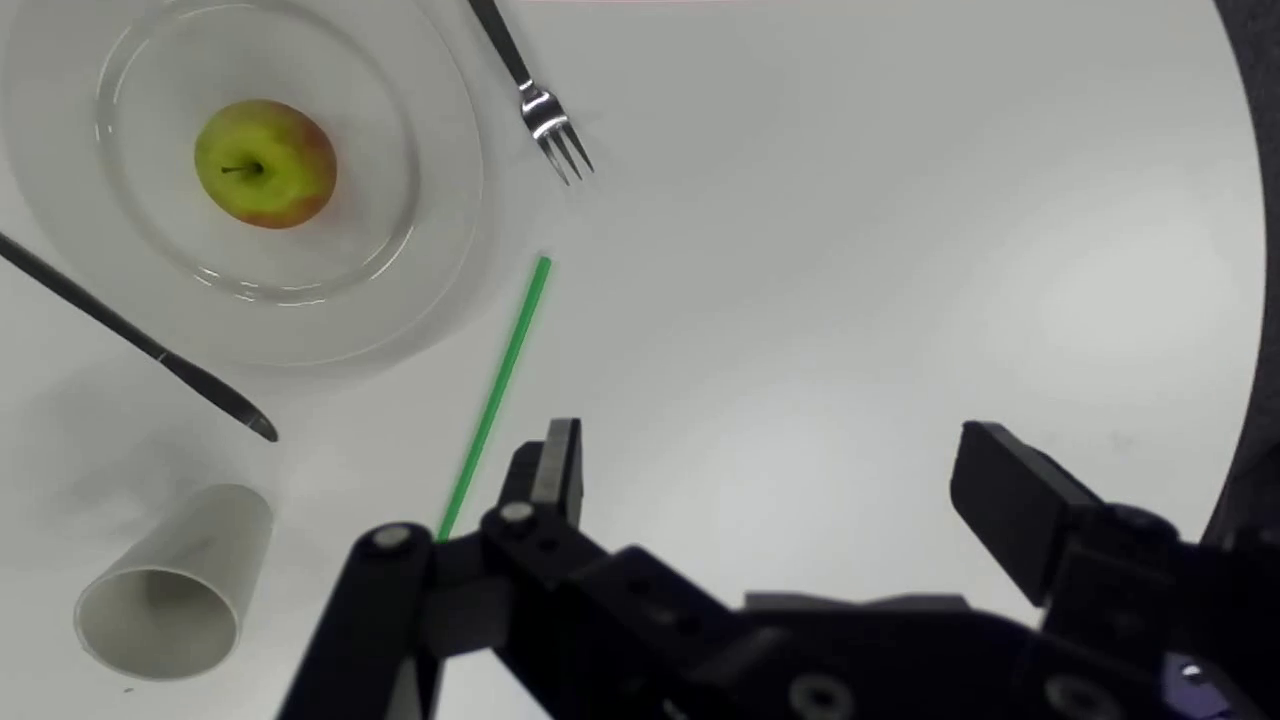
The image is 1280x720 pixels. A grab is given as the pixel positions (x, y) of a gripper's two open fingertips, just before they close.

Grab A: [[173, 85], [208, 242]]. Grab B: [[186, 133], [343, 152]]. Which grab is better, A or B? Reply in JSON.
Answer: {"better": "B", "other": "slips"}

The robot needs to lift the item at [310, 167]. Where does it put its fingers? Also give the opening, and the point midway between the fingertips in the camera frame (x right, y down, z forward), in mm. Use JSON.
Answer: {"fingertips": [[223, 83], [311, 239]], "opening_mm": 88, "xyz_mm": [-195, -105, 372]}

